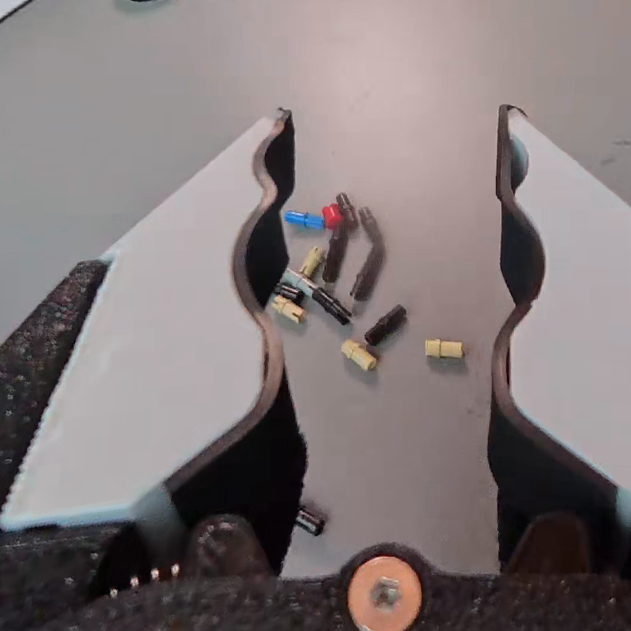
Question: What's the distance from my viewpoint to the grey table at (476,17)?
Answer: 11.5 in

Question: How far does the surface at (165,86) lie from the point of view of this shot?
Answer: 12.5 in

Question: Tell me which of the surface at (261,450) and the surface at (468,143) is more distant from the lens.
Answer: the surface at (468,143)

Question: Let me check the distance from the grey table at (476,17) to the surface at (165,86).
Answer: 6.3 in

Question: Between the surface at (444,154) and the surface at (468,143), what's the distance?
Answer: 0.5 in

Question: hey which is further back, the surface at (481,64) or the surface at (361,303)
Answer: the surface at (481,64)

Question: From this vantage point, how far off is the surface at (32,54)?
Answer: 14.0 in

